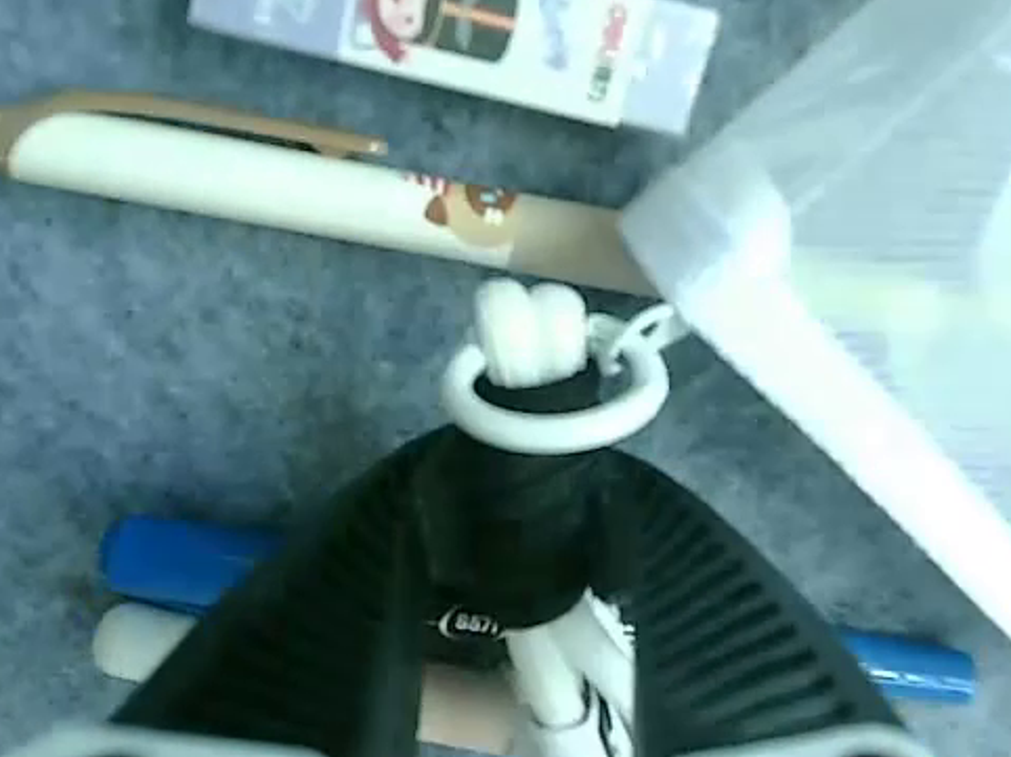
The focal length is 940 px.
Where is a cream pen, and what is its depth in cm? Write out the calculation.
Position in the image: (261, 172)
Edges: (277, 226), (296, 125)
Span in pixels = sqrt((296 - 277)^2 + (226 - 125)^2) = 103 px
Physical span: about 1.4 cm
Depth = focal length * physical span / span in pixels = 940 * 1.4 / 103 = 12.8 cm
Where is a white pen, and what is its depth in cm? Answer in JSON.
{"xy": [143, 638], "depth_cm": 14.3}
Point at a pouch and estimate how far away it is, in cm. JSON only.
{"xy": [976, 286], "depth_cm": 14.3}
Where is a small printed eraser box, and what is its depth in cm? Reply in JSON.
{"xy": [449, 5], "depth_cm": 11.0}
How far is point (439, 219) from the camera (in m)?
0.126
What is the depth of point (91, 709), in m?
0.157
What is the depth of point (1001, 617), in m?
0.159
